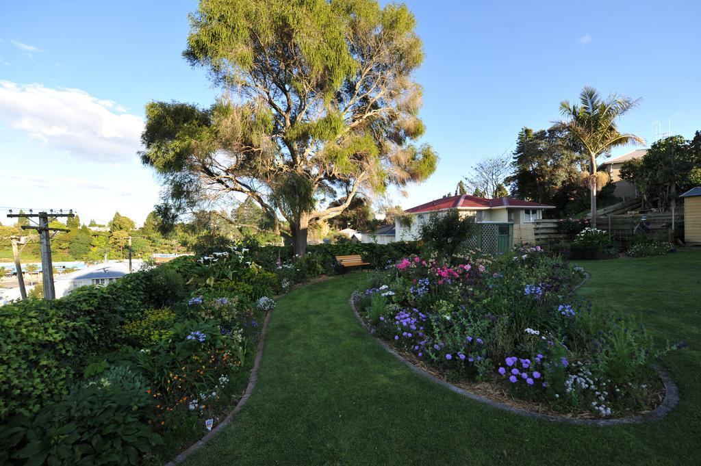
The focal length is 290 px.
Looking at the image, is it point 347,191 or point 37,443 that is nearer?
point 37,443

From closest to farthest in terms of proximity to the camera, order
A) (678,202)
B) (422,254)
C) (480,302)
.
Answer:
(480,302), (422,254), (678,202)

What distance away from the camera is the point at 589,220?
15.4m

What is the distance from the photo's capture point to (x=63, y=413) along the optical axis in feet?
6.64

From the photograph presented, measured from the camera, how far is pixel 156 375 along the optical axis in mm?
2877

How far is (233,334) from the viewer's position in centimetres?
429

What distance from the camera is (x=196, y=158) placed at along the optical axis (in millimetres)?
10695

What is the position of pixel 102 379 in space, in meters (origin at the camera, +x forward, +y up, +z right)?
(2.37, -1.19, -2.02)

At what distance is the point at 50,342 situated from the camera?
270cm

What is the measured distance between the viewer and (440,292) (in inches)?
207

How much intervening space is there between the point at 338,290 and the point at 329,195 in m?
7.86

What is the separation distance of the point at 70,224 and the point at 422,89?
250 feet

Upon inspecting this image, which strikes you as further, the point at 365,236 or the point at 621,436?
the point at 365,236

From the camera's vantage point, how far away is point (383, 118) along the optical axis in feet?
45.1

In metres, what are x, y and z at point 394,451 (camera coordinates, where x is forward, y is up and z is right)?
(2.24, -1.68, 0.34)

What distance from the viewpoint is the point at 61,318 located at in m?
2.86

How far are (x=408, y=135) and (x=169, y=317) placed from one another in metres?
12.9

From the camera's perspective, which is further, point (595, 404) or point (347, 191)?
point (347, 191)

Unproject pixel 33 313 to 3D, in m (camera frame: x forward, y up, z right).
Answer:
(2.58, -0.72, -2.80)

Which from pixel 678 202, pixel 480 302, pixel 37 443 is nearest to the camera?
pixel 37 443

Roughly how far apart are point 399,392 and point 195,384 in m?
2.09

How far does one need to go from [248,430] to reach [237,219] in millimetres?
10830

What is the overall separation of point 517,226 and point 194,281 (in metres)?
16.4
